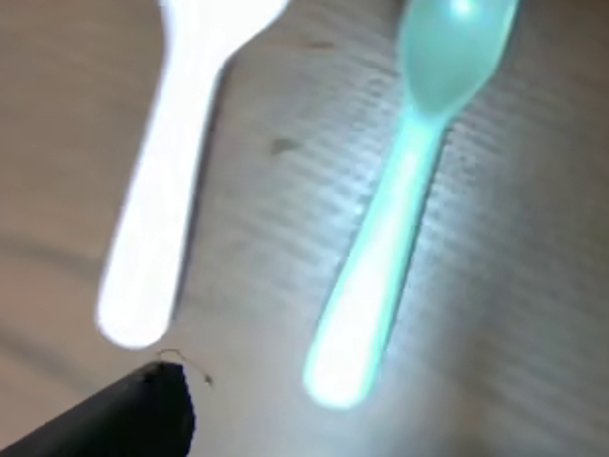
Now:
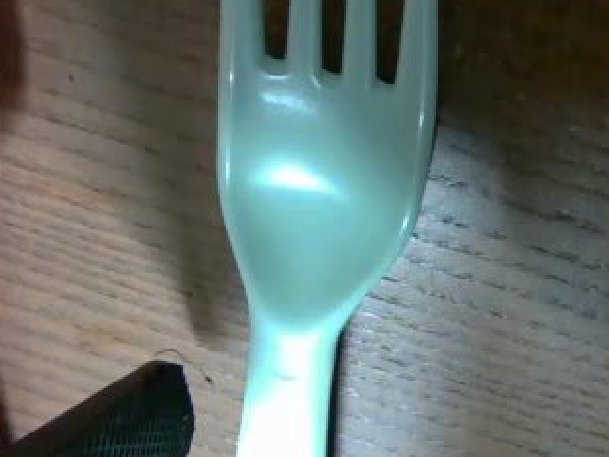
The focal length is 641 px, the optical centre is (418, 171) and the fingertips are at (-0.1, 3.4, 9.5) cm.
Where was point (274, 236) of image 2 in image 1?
[425, 57]
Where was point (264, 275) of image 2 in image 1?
[420, 78]
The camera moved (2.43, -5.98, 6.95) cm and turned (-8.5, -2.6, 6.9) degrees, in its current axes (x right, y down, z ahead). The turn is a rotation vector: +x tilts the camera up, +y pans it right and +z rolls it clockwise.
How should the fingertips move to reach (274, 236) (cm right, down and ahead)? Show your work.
Same point in image 1: (425, 57)
Lens distortion: small
With the camera's turn undone = (425, 57) rotated by (8.5, 2.6, -6.9) degrees = (435, -46)
Shift in y = -46 - 236 = -282 px
Pixels from centre = -46 - 171 = -217 px
Depth = (focal length · move down - pixels from centre · move ahead) / shift = (641 · (-5.98) - (-217) · 6.95) / (-282) = (-3833.18 - (-1508.15)) / (-282) = -2325.03 / (-282) = 8.2 cm
Right of the camera = (x - centre x) · depth / focal length = (274 - 418) · 8.2 / 641 = -1.8 cm
Down from the camera = (y - centre y) · depth / focal length = (236 - 171) · 8.2 / 641 = 0.8 cm
From the fingertips = (right, down, depth) - fingertips = (-1.8, 0.8, 8.2) - (-0.1, 3.4, 9.5) = (-1.7, -2.6, -1.3) cm
Between the fingers? no
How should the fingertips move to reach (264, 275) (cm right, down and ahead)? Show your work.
Same point in image 1: (420, 78)
Lens distortion: small
With the camera's turn undone = (420, 78) rotated by (8.5, 2.6, -6.9) degrees = (432, -23)
Shift in y = -23 - 275 = -298 px
Pixels from centre = -23 - 171 = -194 px
Depth = (focal length · move down - pixels from centre · move ahead) / shift = (641 · (-5.98) - (-194) · 6.95) / (-298) = (-3833.18 - (-1348.3)) / (-298) = -2484.88 / (-298) = 8.3 cm
Right of the camera = (x - centre x) · depth / focal length = (264 - 418) · 8.3 / 641 = -2.0 cm
Down from the camera = (y - centre y) · depth / focal length = (275 - 171) · 8.3 / 641 = 1.3 cm
From the fingertips = (right, down, depth) - fingertips = (-2.0, 1.3, 8.3) - (-0.1, 3.4, 9.5) = (-1.9, -2.1, -1.2) cm
Between the fingers? no
